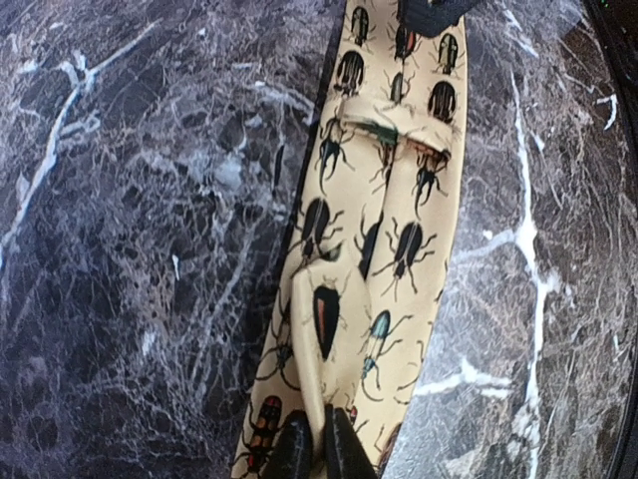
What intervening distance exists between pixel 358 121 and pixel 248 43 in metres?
0.069

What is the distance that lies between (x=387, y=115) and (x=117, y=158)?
0.106 m

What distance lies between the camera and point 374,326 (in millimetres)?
116

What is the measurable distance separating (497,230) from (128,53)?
0.189 meters

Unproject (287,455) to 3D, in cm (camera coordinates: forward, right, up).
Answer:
(6.5, -0.5, -4.7)

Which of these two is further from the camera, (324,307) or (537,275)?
(537,275)

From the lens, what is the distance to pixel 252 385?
4.34 inches

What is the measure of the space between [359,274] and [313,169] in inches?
1.63

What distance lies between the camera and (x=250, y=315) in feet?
0.378

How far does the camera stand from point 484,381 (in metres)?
0.120

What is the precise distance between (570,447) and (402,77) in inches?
8.05

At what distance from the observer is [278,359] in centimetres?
10.7

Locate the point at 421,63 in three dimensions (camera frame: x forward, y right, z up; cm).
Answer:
(14.2, 5.3, 8.4)

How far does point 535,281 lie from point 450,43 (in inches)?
4.88

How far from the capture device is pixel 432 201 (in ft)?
0.414

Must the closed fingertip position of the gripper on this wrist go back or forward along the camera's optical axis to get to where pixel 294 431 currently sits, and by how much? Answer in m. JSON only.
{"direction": "back", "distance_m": 0.017}

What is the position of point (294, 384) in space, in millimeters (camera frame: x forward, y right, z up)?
(106, -5, -47)

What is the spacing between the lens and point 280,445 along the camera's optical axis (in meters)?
0.070

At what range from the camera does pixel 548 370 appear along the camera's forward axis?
0.125m

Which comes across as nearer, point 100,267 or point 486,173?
point 100,267

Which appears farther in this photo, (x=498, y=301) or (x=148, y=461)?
(x=498, y=301)

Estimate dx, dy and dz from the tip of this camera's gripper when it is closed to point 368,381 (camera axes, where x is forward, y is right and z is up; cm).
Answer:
(1.8, 1.8, 0.5)

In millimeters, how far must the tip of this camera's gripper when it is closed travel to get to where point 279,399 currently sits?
18

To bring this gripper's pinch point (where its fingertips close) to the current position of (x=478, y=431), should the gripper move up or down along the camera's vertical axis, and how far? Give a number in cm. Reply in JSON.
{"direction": "down", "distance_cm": 2.5}

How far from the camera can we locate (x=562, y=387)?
0.407 feet
